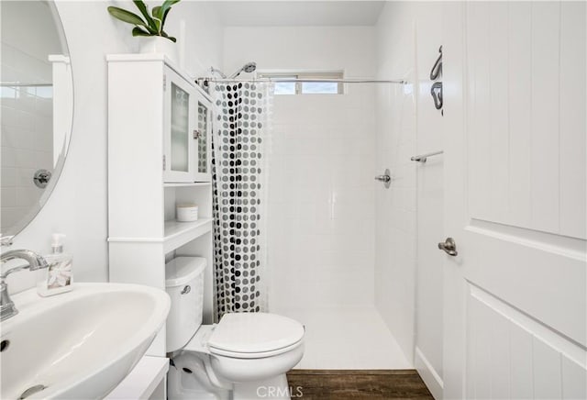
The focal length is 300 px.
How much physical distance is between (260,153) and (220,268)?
2.56 feet

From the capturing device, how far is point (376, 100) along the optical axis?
8.95ft

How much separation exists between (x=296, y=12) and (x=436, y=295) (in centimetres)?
244

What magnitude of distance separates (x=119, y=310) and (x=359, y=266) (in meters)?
2.27

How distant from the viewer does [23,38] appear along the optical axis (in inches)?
32.7

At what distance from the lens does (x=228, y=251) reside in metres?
1.90

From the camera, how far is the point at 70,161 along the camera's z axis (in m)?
1.01

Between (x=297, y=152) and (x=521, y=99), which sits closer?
(x=521, y=99)

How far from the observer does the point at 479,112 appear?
2.70 feet

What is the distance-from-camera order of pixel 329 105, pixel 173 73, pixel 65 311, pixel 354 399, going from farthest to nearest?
pixel 329 105 > pixel 354 399 > pixel 173 73 > pixel 65 311

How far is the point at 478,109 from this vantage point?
32.6 inches

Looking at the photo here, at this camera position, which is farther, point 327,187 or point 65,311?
point 327,187

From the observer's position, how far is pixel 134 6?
1.33 meters

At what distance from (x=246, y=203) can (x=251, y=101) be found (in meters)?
0.65

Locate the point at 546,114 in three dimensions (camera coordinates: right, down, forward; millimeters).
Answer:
(506, -172, 596)

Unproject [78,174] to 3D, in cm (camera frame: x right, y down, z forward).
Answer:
(-75, -9, 104)

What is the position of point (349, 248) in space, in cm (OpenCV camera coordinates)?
(53, 45, 281)

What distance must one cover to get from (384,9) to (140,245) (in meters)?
2.57

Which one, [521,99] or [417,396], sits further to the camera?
[417,396]

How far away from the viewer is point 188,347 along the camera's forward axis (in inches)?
55.9

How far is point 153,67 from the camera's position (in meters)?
1.14

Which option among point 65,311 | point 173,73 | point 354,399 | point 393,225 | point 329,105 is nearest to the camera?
point 65,311

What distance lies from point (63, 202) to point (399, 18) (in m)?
2.30
